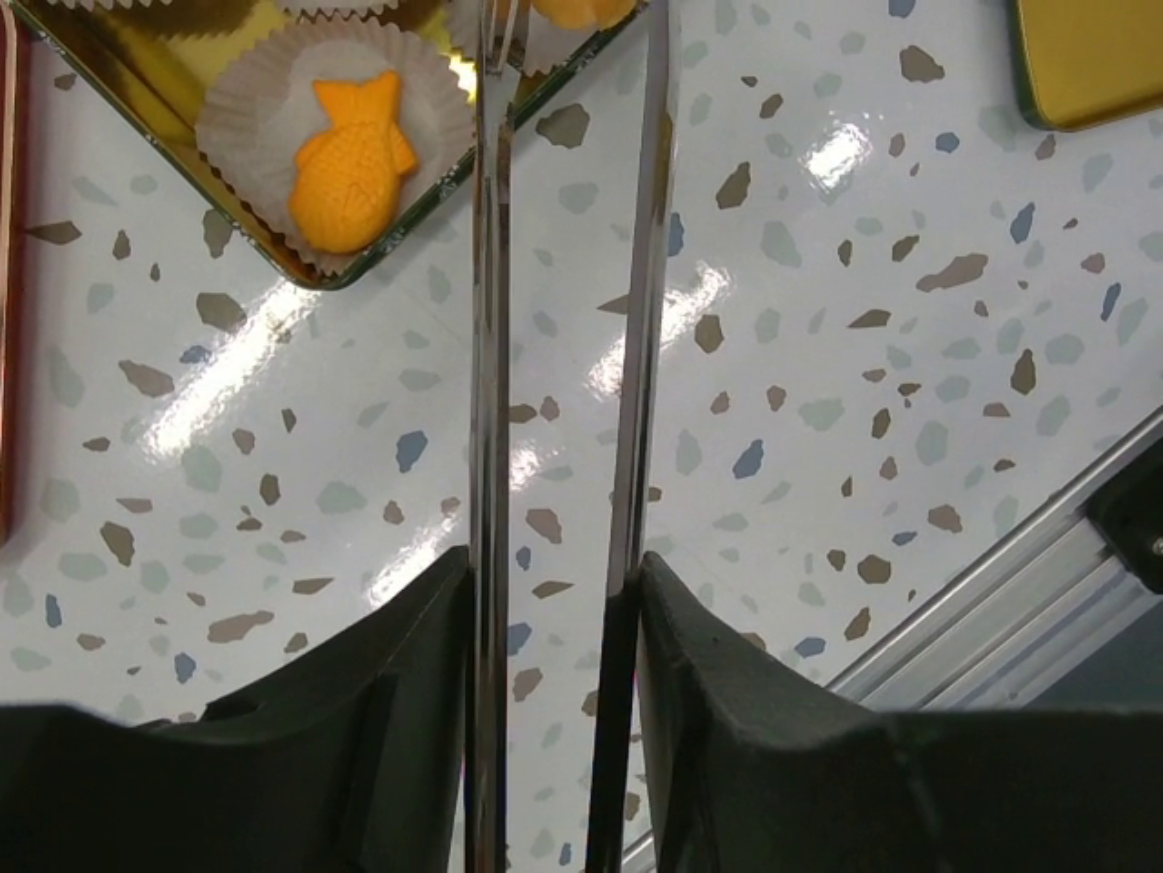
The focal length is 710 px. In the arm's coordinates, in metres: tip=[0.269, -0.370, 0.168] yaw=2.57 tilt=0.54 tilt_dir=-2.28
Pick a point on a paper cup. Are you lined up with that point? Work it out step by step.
Paper cup: pixel (260, 113)
Going straight down, the gripper lands at: (538, 390)
Error right in the image: about -0.093 m
Error up in the image: about 0.102 m
Image right, in the arm's axes = (cos(yaw), sin(yaw)) = (cos(2.57), sin(2.57)) = (-0.841, 0.541)
Image up, in the arm's axes = (-sin(yaw), cos(yaw)) = (-0.541, -0.841)
Move = error right * image right + error up * image up = -0.093 * (-0.841, 0.541) + 0.102 * (-0.541, -0.841) = (0.023, -0.136) m
New position = tip + move = (0.269, -0.370) + (0.023, -0.136) = (0.292, -0.506) m
Length of the move = sqrt(0.023^2 + (-0.136)^2) = 0.138 m
Lined up (within 0.02 m)? 0.138 >= 0.02, so no
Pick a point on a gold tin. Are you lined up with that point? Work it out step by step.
Gold tin: pixel (155, 55)
Going straight down, the gripper lands at: (538, 390)
Error right in the image: about -0.128 m
Error up in the image: about 0.121 m
Image right, in the arm's axes = (cos(yaw), sin(yaw)) = (cos(2.57), sin(2.57)) = (-0.841, 0.541)
Image up, in the arm's axes = (-sin(yaw), cos(yaw)) = (-0.541, -0.841)
Move = error right * image right + error up * image up = -0.128 * (-0.841, 0.541) + 0.121 * (-0.541, -0.841) = (0.042, -0.171) m
New position = tip + move = (0.269, -0.370) + (0.042, -0.171) = (0.311, -0.541) m
Length of the move = sqrt(0.042^2 + (-0.171)^2) = 0.176 m
Lined up (within 0.02 m)? 0.176 >= 0.02, so no
